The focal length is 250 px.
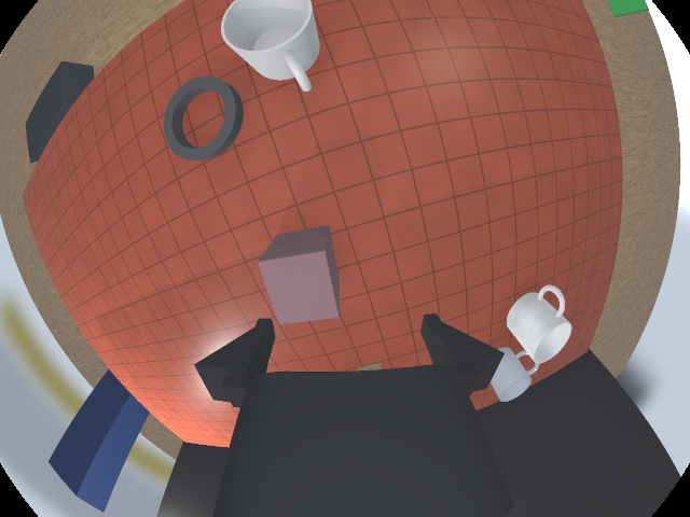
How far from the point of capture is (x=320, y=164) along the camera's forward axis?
273 millimetres

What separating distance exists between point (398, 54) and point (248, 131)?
200 millimetres

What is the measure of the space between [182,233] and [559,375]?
90.9 centimetres

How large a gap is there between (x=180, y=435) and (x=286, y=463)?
957 millimetres

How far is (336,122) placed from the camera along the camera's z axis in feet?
0.831

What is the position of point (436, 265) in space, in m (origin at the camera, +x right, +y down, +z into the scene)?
(0.125, 0.010, 0.327)

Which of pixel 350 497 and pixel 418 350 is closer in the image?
pixel 350 497

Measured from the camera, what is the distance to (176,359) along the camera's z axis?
405 mm

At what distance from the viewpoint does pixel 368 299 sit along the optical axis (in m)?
0.347

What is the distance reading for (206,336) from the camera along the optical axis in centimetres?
37.6

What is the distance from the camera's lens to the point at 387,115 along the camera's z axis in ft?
0.821

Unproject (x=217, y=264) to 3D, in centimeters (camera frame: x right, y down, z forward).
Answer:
(-18.0, 0.8, 32.1)

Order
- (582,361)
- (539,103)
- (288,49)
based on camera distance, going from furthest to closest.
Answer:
(582,361) > (539,103) > (288,49)

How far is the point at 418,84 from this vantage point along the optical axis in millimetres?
234

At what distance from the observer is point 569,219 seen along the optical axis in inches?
11.75

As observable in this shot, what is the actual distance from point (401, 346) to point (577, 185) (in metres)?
0.411

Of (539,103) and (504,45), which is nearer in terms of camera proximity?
(504,45)
